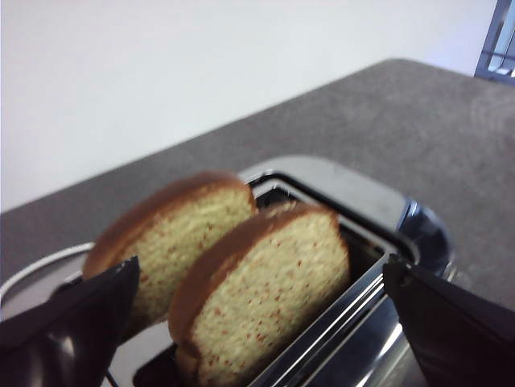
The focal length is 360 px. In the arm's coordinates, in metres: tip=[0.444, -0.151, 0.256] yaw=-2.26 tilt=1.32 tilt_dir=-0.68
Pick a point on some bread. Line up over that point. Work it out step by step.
Bread: pixel (267, 278)
Spot straight below the gripper: (270, 354)
Gap right in the picture ≈ 0.000 m
Gap up in the picture ≈ 0.023 m
Picture right, in the arm's axes = (cos(yaw), sin(yaw)) = (cos(-2.26), sin(-2.26)) = (-0.636, -0.772)
Picture up, in the arm's axes = (-sin(yaw), cos(yaw)) = (0.772, -0.636)
Move = gap right × picture right + gap up × picture up = 0.000 × (-0.636, -0.772) + 0.023 × (0.772, -0.636) = (0.018, -0.015) m
Target = tip + move = (0.444, -0.151) + (0.018, -0.015) = (0.462, -0.166) m
Length of the move = √(0.018² + (-0.015)²) = 0.023 m
Already lined up (within 0.02 m)? 0.023 ≥ 0.02, so no
